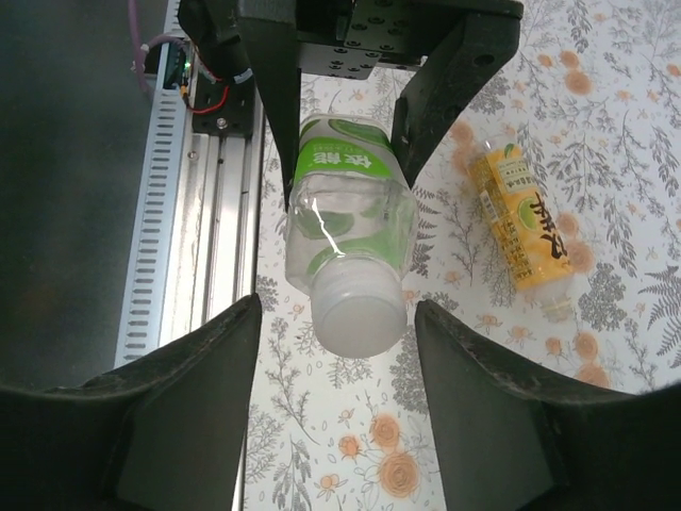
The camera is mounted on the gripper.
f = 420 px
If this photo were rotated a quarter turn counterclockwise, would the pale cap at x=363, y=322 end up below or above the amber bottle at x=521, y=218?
below
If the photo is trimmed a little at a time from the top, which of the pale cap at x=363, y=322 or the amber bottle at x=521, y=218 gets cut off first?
the amber bottle
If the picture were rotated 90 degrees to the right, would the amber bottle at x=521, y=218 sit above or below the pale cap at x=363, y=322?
below
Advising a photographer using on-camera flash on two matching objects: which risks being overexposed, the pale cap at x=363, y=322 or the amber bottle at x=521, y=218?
the pale cap
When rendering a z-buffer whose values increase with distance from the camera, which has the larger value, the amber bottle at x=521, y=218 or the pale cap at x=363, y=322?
the amber bottle
